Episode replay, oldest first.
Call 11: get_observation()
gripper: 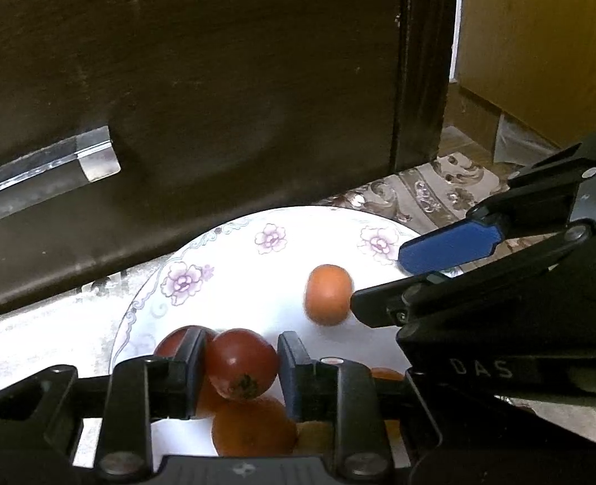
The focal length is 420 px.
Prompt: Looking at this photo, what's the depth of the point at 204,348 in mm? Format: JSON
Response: {"estimate_mm": 140}

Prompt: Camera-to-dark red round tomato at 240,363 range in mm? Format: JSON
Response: {"estimate_mm": 136}

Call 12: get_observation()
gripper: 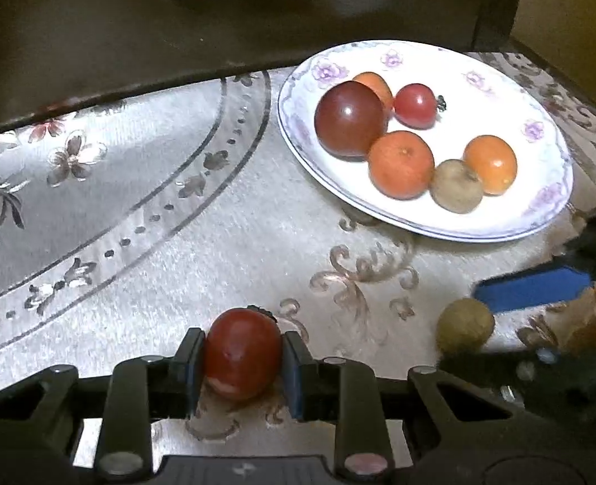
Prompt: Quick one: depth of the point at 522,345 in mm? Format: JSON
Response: {"estimate_mm": 174}

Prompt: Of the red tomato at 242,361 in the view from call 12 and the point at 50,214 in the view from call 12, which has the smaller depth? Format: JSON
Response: {"estimate": "red tomato at 242,361 in the view from call 12"}

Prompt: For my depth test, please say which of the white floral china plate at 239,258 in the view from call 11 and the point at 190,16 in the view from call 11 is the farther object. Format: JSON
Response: {"estimate": "white floral china plate at 239,258 in the view from call 11"}

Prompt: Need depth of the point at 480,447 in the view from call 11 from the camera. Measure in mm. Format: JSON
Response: {"estimate_mm": 63}

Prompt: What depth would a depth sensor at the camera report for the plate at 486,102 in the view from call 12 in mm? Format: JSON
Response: {"estimate_mm": 261}

